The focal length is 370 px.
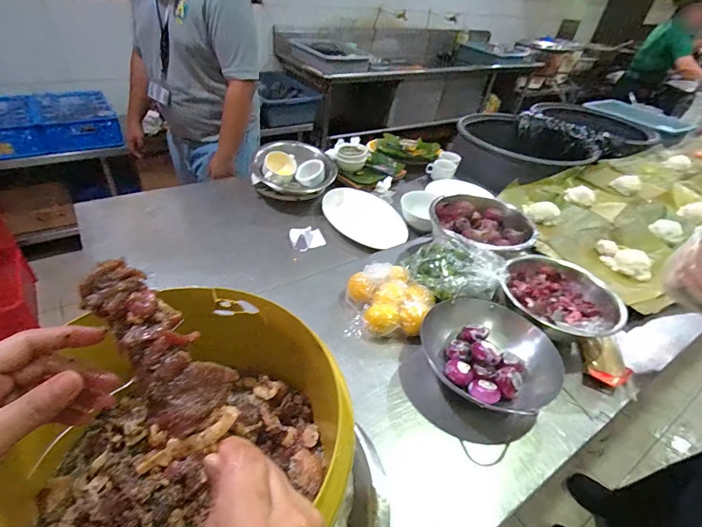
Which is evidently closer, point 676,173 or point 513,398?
point 513,398

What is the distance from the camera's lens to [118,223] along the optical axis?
1097 mm

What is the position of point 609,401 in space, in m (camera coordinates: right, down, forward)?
(0.501, 0.271, 0.733)

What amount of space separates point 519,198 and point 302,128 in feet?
6.02

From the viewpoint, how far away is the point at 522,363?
71.1 centimetres

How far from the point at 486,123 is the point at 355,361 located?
1710 mm

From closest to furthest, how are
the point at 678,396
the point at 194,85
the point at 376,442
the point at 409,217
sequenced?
the point at 376,442, the point at 409,217, the point at 194,85, the point at 678,396

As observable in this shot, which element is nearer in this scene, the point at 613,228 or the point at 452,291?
the point at 452,291

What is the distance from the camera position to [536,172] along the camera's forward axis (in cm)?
177.2

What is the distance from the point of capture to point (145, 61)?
1578 mm

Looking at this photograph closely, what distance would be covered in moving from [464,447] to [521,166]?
5.068 feet

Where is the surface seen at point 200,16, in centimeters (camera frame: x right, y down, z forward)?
(-55.2, -89.4, 136.5)

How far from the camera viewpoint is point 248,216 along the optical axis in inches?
46.45

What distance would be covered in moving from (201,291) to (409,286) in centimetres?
54.3

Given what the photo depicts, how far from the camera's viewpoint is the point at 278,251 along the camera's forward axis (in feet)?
3.38

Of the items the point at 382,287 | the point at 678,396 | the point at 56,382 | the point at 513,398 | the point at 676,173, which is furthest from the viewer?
the point at 678,396

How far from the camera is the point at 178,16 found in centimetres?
139.3

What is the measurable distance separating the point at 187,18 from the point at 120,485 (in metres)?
1.61

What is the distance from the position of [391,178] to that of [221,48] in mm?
804

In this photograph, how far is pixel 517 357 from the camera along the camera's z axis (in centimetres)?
71.9

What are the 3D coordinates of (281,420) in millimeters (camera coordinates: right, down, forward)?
(-78, 173, 391)

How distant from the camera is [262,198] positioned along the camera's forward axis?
4.061 feet
